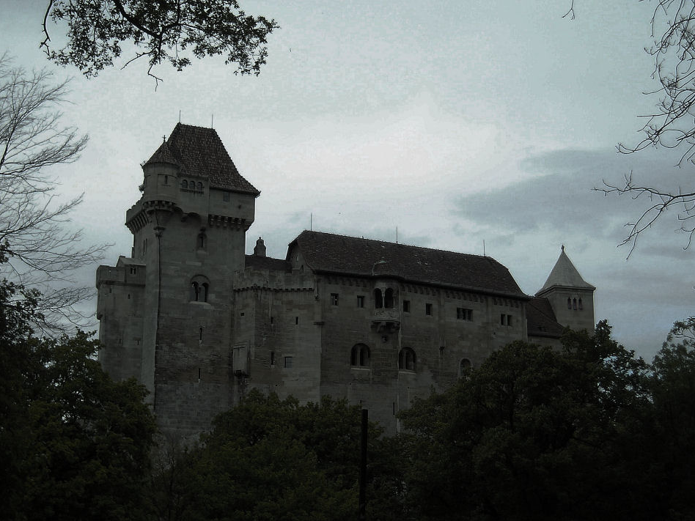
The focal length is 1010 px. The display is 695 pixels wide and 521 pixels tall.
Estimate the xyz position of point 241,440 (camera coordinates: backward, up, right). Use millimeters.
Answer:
(-56187, -9991, -5893)

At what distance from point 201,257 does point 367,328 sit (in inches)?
524

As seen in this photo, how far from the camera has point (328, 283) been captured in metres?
74.4

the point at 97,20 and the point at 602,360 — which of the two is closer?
the point at 97,20

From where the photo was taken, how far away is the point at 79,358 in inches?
1811

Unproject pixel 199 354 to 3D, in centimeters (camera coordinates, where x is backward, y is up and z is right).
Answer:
(-7044, -654, -1035)

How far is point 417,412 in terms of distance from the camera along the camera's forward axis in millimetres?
57344

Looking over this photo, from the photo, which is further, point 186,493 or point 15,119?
point 186,493

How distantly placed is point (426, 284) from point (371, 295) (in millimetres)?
5308

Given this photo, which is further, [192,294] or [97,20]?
[192,294]

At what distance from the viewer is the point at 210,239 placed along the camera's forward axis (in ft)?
242

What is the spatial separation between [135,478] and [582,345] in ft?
70.6

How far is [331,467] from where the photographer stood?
56219 mm

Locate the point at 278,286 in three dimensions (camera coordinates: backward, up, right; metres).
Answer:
(-73.06, -1.86, -4.96)

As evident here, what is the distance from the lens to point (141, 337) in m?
71.7

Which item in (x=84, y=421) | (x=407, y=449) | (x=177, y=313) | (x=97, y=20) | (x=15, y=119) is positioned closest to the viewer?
(x=97, y=20)

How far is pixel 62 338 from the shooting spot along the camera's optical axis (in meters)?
24.2

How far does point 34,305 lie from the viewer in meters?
23.0

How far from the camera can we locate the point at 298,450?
52687 millimetres

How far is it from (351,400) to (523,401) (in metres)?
26.6

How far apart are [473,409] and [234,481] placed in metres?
12.1

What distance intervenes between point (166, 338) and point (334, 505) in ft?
83.5

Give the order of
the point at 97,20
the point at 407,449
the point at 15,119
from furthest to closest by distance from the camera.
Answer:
the point at 407,449 > the point at 15,119 > the point at 97,20
